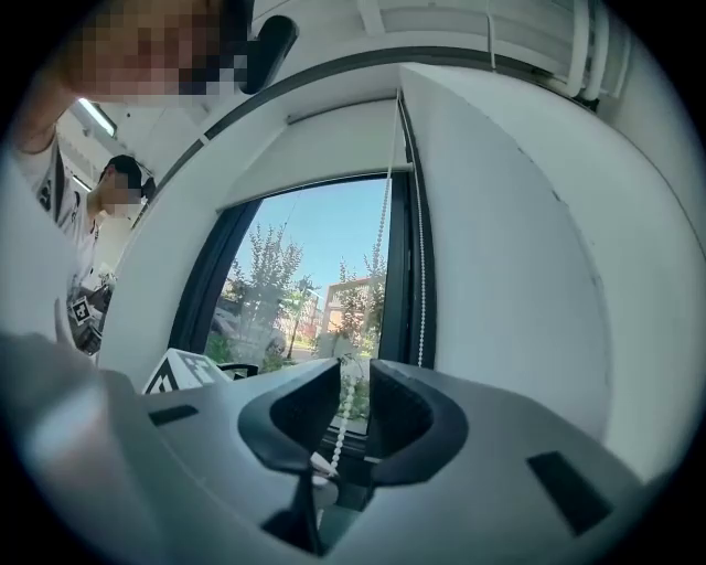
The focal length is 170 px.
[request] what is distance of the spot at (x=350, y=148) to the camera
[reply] Looks like 43.9 centimetres.
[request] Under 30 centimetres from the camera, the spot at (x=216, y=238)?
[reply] no
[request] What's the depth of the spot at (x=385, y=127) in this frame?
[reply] 46.2 centimetres or so.
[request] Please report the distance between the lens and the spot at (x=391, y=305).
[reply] 29.0 centimetres, roughly.
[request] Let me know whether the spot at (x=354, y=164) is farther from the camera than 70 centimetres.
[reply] no
